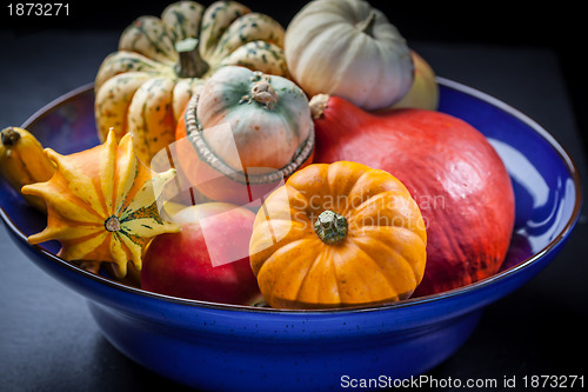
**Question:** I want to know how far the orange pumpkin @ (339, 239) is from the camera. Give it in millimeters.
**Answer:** It's 519 millimeters away.

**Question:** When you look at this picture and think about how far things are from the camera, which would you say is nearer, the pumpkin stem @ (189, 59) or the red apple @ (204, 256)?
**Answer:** Closer: the red apple

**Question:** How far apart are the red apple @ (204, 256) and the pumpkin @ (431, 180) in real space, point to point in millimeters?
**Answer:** My estimate is 149 millimeters.

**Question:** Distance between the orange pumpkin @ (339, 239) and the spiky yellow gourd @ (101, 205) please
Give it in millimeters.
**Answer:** Estimated: 137 millimeters.

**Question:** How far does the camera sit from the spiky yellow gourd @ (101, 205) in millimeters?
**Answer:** Looks like 541 millimeters.

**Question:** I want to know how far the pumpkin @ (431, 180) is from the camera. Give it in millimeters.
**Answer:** About 589 millimeters.

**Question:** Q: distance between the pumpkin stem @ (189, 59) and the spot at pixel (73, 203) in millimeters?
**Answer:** I'd say 169 millimeters.

